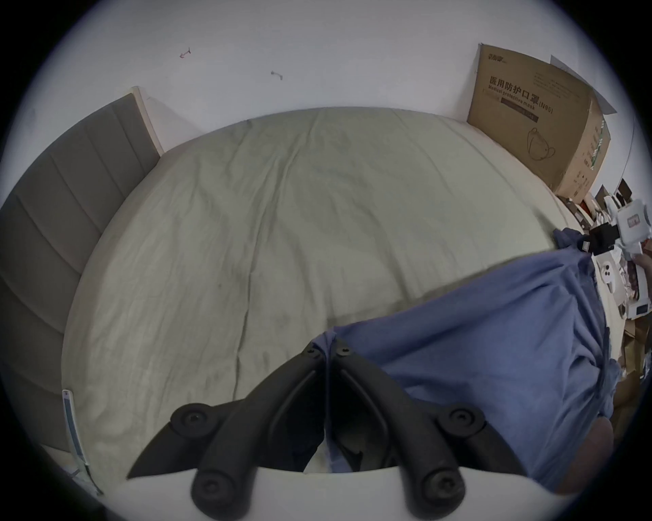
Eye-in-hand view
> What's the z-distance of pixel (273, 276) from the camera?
7.3 in
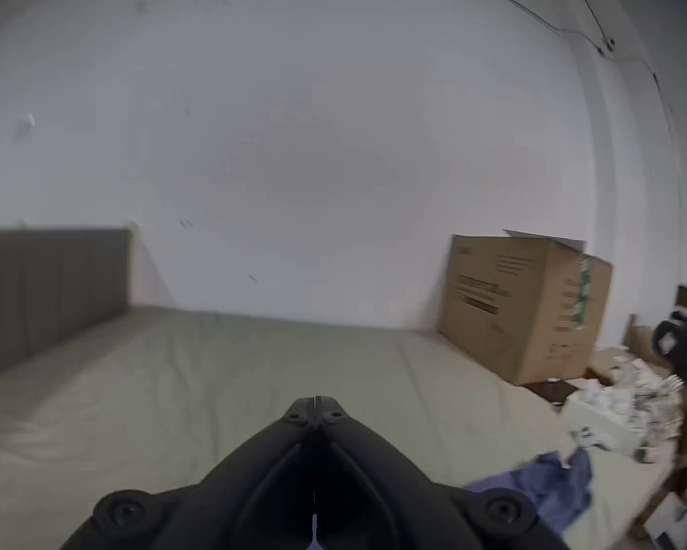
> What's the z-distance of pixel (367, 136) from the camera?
45.4 in
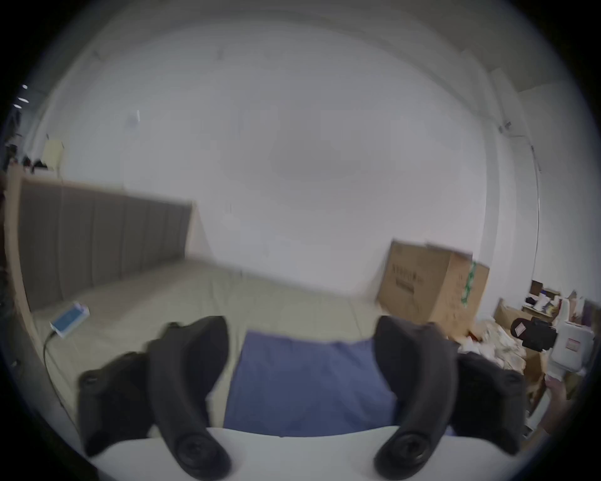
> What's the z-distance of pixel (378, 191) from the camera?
48.3 in
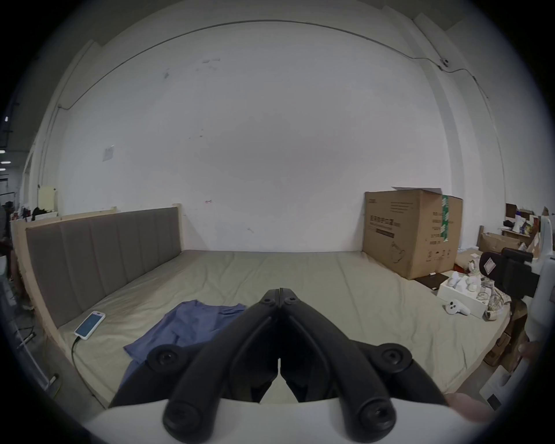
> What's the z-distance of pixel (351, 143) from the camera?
45.7 in
